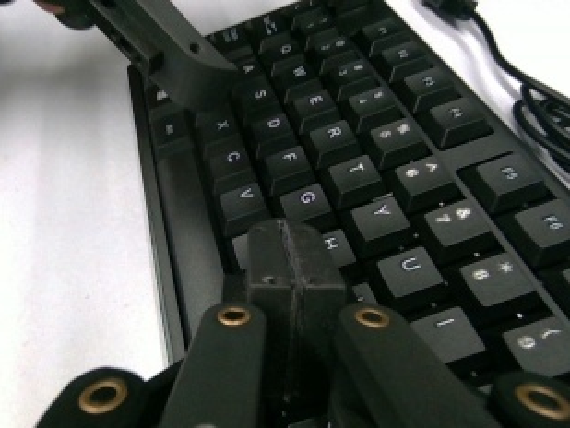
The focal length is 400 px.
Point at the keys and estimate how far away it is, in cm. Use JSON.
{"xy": [364, 174], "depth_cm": 13.3}
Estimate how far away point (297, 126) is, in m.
0.156
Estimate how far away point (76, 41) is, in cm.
26.1
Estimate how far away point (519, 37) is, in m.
0.184
